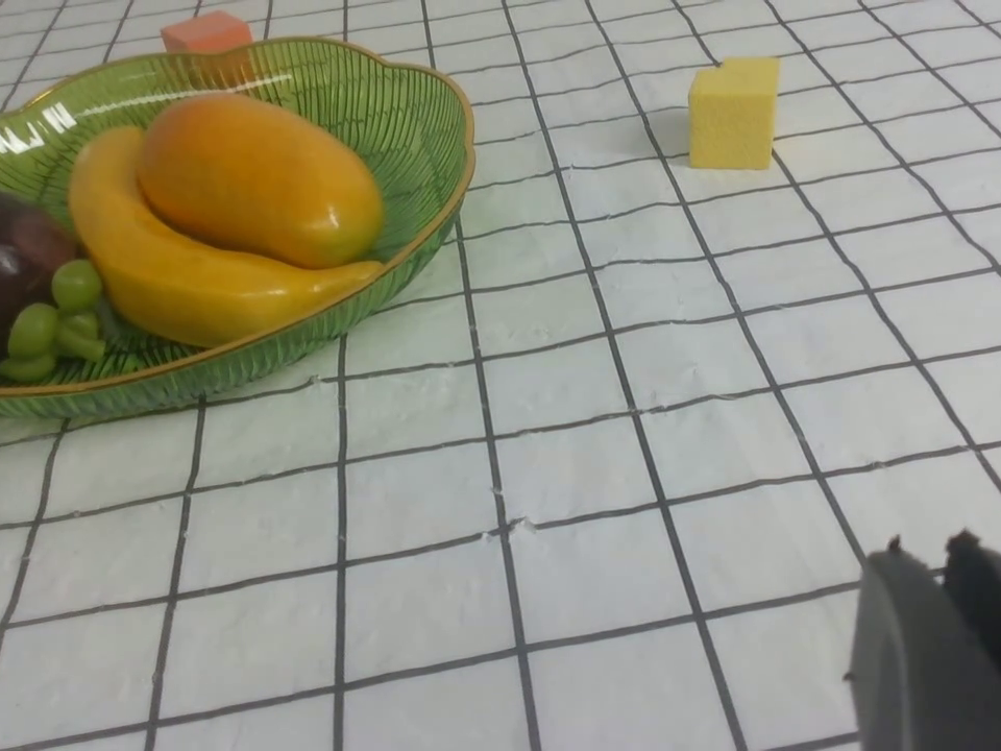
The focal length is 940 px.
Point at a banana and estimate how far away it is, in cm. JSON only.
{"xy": [204, 295], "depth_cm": 32.9}
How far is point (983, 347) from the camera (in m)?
0.319
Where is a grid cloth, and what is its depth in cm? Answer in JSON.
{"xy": [496, 540], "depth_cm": 27.6}
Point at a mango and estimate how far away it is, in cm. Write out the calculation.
Position in the image: (255, 184)
Endpoints: (143, 143), (384, 219)
Apparent size = sqrt((384 - 143)^2 + (219 - 143)^2) = 253 px
Actual size ≈ 10.0 cm
Depth = focal length * actual size / apparent size = 940 * 10.0 / 253 = 37.2 cm
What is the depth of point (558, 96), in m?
0.490
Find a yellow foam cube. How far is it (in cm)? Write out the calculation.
Position in the image: (733, 90)
Endpoints: (734, 57), (734, 168)
Apparent size = 168 - 57 = 111 px
Actual size ≈ 4.8 cm
Depth = focal length * actual size / apparent size = 940 * 4.8 / 111 = 40.6 cm
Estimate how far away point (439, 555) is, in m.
0.274
